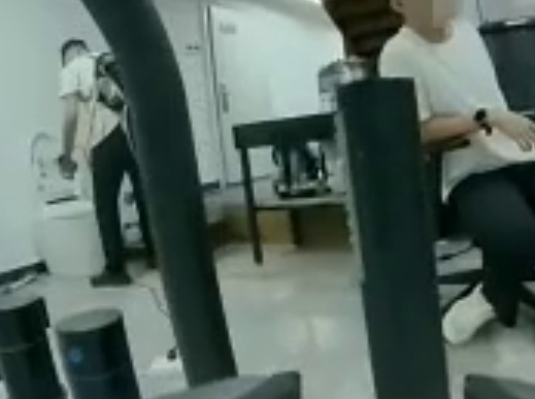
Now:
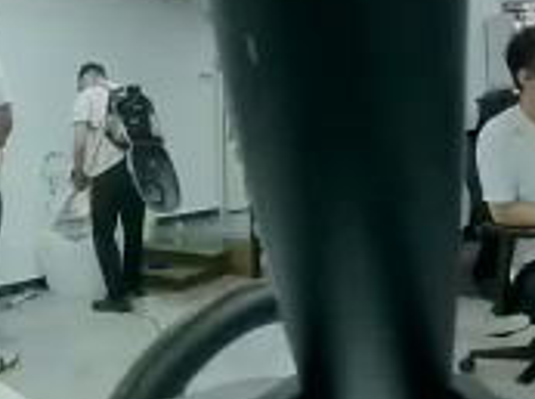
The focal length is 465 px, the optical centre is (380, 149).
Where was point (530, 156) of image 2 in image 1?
moved
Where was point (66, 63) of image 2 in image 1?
[46, 42]
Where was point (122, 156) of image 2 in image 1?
[116, 120]
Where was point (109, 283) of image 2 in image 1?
[108, 257]
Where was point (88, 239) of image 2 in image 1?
[88, 217]
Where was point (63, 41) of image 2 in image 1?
[39, 17]
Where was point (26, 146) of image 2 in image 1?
[11, 130]
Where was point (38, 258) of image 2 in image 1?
[36, 242]
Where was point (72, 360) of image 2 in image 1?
hidden
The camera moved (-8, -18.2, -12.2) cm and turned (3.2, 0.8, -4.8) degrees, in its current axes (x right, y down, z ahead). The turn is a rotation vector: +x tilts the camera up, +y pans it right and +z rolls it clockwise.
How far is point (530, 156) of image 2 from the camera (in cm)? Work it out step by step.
In image 1: it moved, so can't triangulate
Depth by eye ≈ 138.7 cm
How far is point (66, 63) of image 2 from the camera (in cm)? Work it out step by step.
In image 1: (46, 42)
Lens distortion: too large to triangulate
Depth by eye ≈ 338.8 cm
